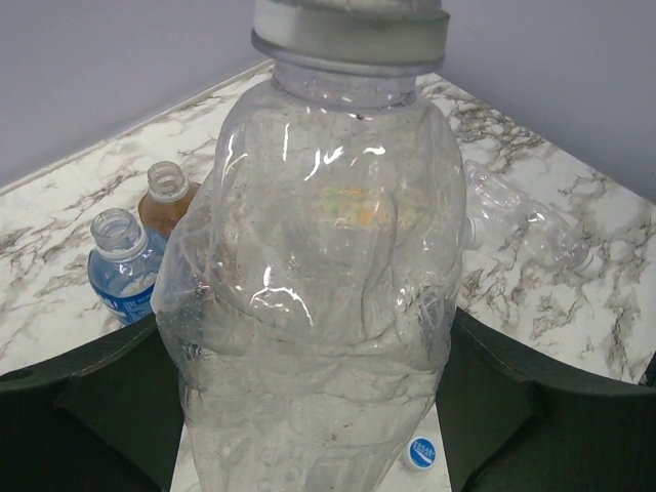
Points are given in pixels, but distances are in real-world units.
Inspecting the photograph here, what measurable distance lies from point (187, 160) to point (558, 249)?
52.7cm

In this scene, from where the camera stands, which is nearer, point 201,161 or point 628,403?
point 628,403

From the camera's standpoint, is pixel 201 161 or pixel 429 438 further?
pixel 201 161

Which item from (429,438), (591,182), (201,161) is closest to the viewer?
(429,438)

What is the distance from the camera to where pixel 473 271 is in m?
0.508

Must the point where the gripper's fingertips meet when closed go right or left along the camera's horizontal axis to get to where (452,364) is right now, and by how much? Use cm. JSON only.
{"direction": "right", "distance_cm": 4.1}

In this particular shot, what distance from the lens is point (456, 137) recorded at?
641 mm

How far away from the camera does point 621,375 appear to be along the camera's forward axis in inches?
17.66

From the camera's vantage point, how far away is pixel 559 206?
581 mm

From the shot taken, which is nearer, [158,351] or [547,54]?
[158,351]

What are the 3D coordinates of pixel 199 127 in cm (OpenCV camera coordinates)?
(-20.1, -18.7, 60.7)

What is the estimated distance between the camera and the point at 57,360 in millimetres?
84

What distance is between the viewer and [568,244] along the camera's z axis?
544 mm

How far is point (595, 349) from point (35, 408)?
1.780ft

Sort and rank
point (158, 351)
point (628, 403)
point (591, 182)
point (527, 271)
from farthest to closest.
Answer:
point (591, 182), point (527, 271), point (158, 351), point (628, 403)

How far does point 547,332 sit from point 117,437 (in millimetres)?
491

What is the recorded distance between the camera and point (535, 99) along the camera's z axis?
682 millimetres

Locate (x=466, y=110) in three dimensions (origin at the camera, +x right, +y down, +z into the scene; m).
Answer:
(0.232, -0.241, 0.684)

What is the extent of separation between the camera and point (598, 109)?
2.047 ft

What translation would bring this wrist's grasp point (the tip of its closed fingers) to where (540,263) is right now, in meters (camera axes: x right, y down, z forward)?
(0.281, -0.002, 0.374)

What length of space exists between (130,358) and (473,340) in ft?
0.265

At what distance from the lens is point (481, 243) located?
525 millimetres

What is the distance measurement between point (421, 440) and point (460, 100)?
561 mm

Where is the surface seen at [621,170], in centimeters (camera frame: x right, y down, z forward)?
(47.5, -13.1, 65.0)

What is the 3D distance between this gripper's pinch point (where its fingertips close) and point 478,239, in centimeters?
42.9

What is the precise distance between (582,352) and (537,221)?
0.187 meters

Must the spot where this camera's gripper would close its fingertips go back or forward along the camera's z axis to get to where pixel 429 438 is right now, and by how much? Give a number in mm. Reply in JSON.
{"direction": "forward", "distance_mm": 246}
